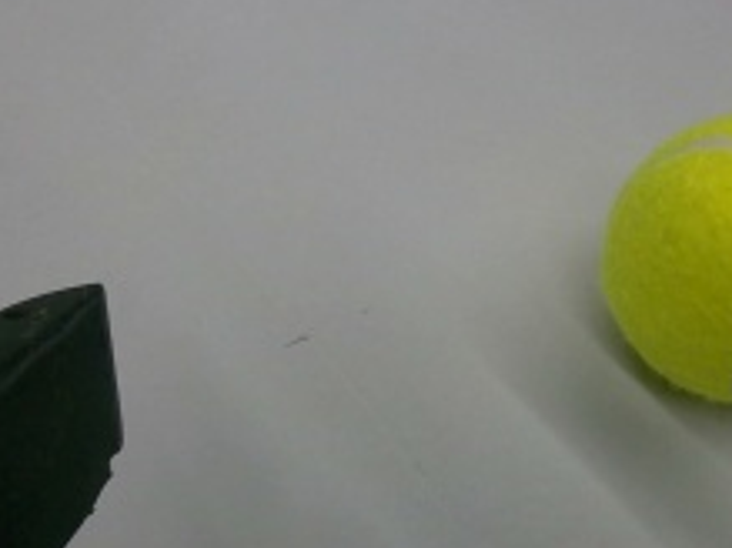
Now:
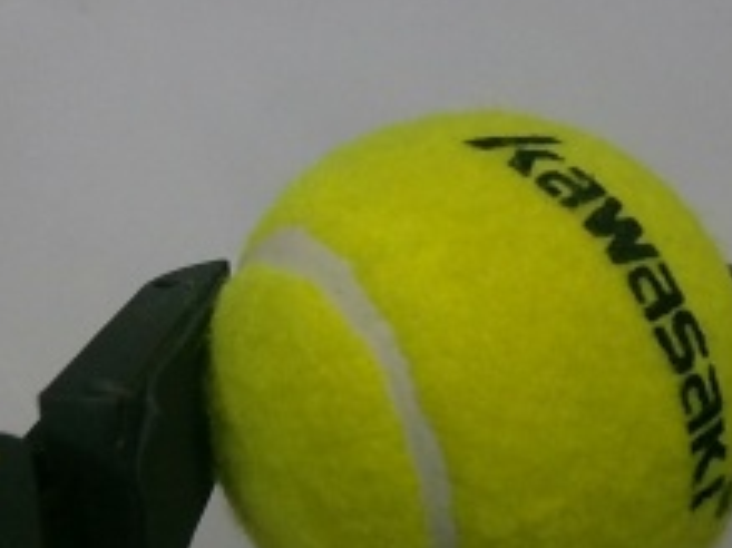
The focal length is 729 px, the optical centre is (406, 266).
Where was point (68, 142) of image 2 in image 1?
[190, 4]
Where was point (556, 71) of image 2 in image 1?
[584, 8]
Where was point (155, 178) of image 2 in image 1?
[263, 34]
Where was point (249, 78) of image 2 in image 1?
out of view
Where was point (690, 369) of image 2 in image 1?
on the gripper
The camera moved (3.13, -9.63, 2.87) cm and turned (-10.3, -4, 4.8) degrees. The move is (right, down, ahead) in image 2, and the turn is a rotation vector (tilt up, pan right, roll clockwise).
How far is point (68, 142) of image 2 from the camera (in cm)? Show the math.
In image 1: (190, 4)
Lens distortion: small
Without the rotation = (190, 4) rotated by (10.3, 4, -4.8) degrees = (201, -130)
Parallax in y = -130 - 142 = -272 px
Pixels from centre = -130 - 266 = -396 px
Depth = (focal length · move down - pixels from centre · move ahead) / parallax = (729 · (-9.63) - (-396) · 2.87) / (-272) = (-7020.27 - (-1136.52)) / (-272) = -5883.75 / (-272) = 21.6 cm
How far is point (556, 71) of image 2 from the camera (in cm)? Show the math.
In image 1: (584, 8)
Lens distortion: small
Without the rotation = (584, 8) rotated by (10.3, 4, -4.8) degrees = (627, -177)
Parallax in y = -177 - 71 = -248 px
Pixels from centre = -177 - 266 = -443 px
Depth = (focal length · move down - pixels from centre · move ahead) / parallax = (729 · (-9.63) - (-443) · 2.87) / (-248) = (-7020.27 - (-1271.41)) / (-248) = -5748.86 / (-248) = 23.2 cm
